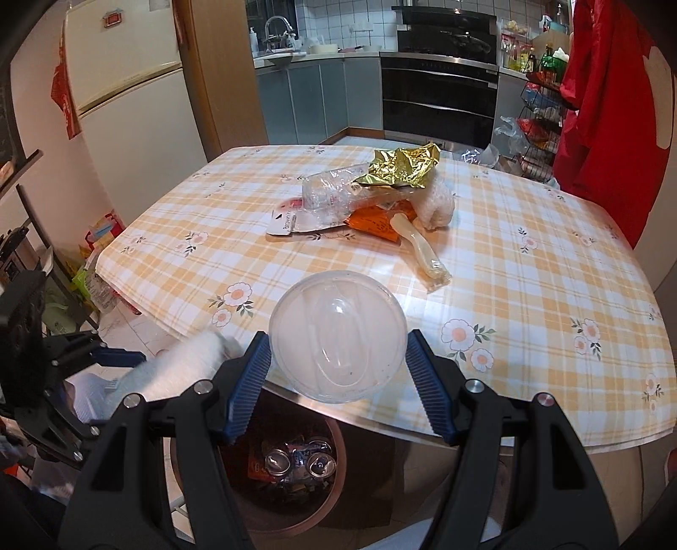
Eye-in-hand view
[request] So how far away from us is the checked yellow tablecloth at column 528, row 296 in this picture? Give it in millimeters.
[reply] The depth is 269 millimeters.
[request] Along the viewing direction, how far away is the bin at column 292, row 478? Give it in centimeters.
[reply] Roughly 35.3 centimeters.
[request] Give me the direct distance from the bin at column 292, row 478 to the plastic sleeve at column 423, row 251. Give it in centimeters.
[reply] About 44.1 centimeters apart.
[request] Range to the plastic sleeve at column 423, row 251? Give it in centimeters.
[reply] Depth: 31.2 centimeters.
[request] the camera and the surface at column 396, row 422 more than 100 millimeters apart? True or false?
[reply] true
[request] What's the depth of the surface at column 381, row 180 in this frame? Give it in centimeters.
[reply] It's about 34.4 centimeters away.
